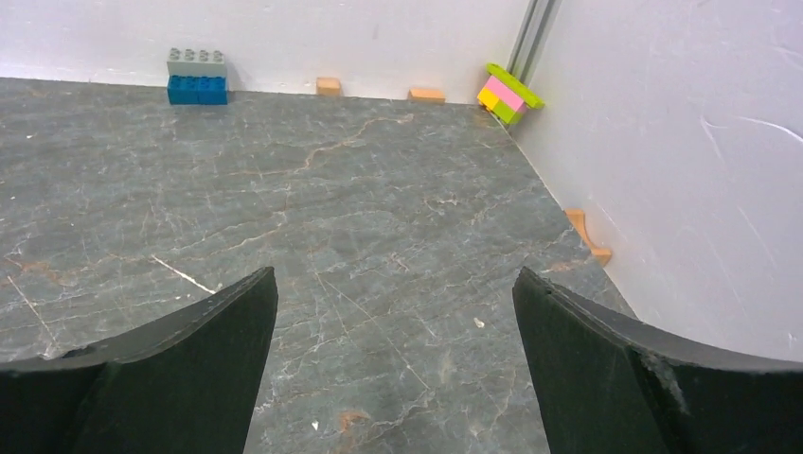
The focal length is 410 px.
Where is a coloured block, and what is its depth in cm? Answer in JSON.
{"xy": [202, 63], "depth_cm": 49.4}
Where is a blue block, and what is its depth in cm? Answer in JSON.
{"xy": [182, 85], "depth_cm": 48.4}
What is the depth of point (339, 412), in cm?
25.6
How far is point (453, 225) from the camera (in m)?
0.404
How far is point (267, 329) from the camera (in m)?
0.135
